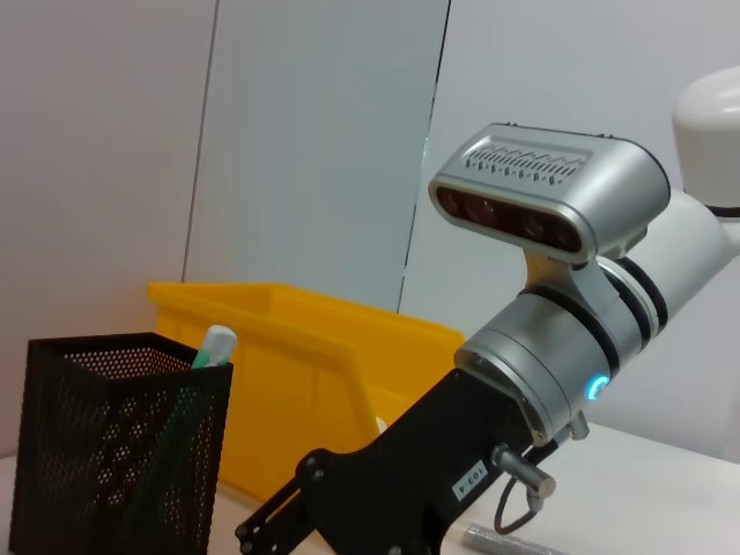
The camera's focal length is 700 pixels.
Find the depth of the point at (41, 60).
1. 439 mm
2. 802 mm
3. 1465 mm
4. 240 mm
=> 1. 439 mm
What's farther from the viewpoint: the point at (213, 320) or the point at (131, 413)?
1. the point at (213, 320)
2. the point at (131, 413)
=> 1. the point at (213, 320)
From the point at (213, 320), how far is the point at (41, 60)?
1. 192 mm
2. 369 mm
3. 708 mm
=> 1. 192 mm
